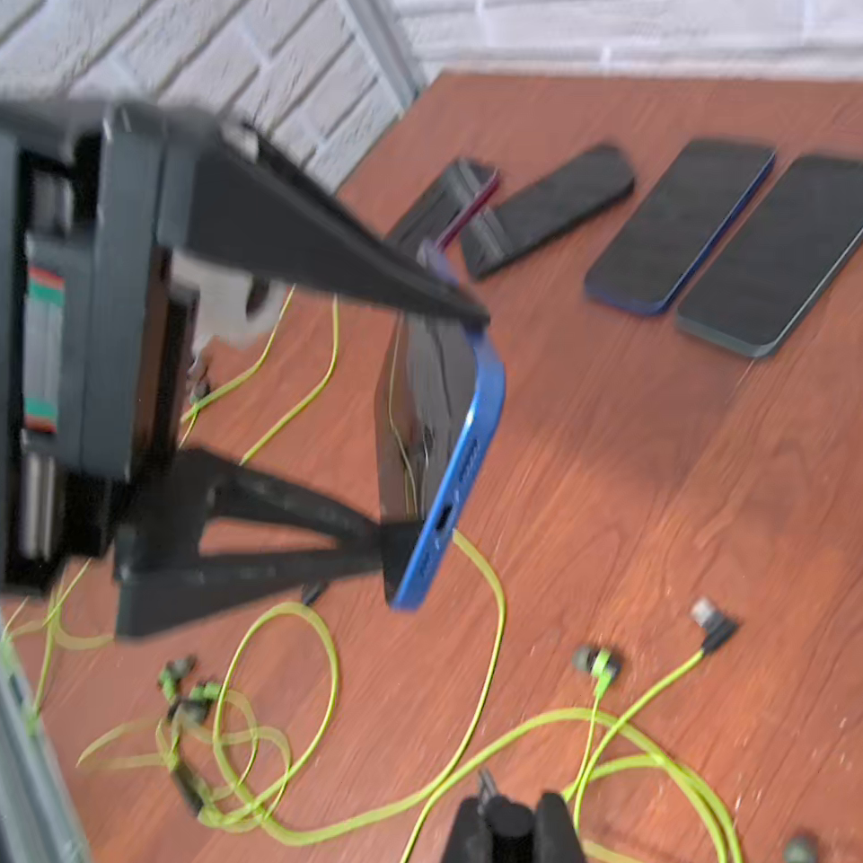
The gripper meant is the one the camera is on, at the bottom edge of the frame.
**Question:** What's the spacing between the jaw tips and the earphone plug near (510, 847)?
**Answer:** roughly 1.6 centimetres

